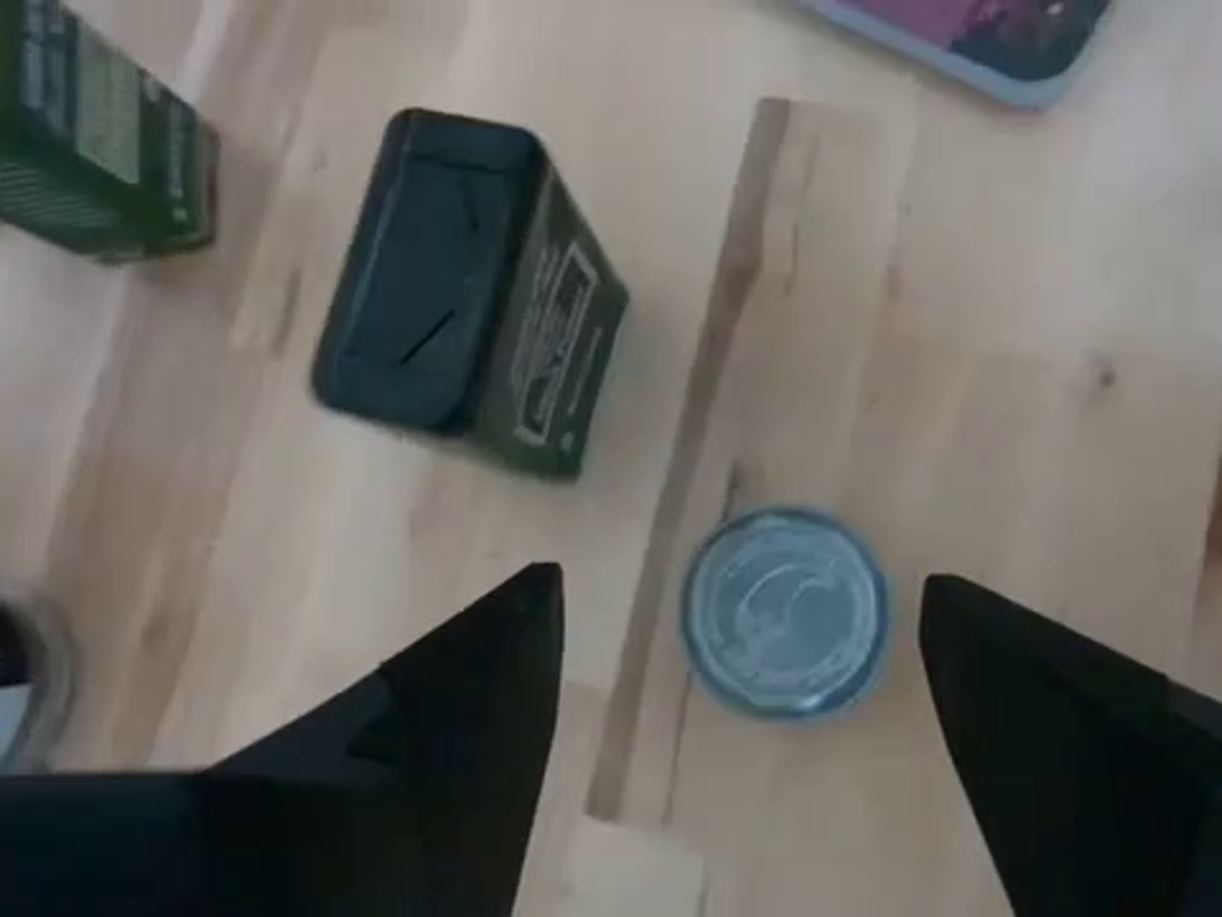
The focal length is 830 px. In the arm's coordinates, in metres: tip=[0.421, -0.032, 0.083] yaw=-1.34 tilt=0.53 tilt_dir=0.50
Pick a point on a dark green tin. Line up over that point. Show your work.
Dark green tin: pixel (472, 291)
Spot straight below the gripper: (774, 597)
Gap right in the image ≈ -0.047 m
Gap up in the image ≈ 0.051 m
Image right, in the arm's axes = (cos(yaw), sin(yaw)) = (cos(-1.34), sin(-1.34)) = (0.229, -0.973)
Image up, in the arm's axes = (-sin(yaw), cos(yaw)) = (0.973, 0.229)
Move = gap right × image right + gap up × image up = -0.047 × (0.229, -0.973) + 0.051 × (0.973, 0.229) = (0.039, 0.057) m
Goal = tip + move = (0.421, -0.032) + (0.039, 0.057) = (0.460, 0.025) m
Length of the move = √(0.039² + 0.057²) = 0.069 m
Lined up already (within 0.02 m)? 0.069 ≥ 0.02, so no
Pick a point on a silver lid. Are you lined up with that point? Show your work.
Silver lid: pixel (782, 612)
Spot straight below the gripper: (774, 597)
Gap right in the image ≈ 0.002 m
Gap up in the image ≈ -0.004 m
Image right, in the arm's axes = (cos(yaw), sin(yaw)) = (cos(-1.34), sin(-1.34)) = (0.229, -0.973)
Image up, in the arm's axes = (-sin(yaw), cos(yaw)) = (0.973, 0.229)
Move = gap right × image right + gap up × image up = 0.002 × (0.229, -0.973) + (-0.004) × (0.973, 0.229) = (-0.003, -0.003) m
Goal = tip + move = (0.421, -0.032) + (-0.003, -0.003) = (0.418, -0.035) m
Length of the move = √((-0.003)² + (-0.003)²) = 0.004 m
Lined up (within 0.02 m)? 0.004 < 0.02, so yes
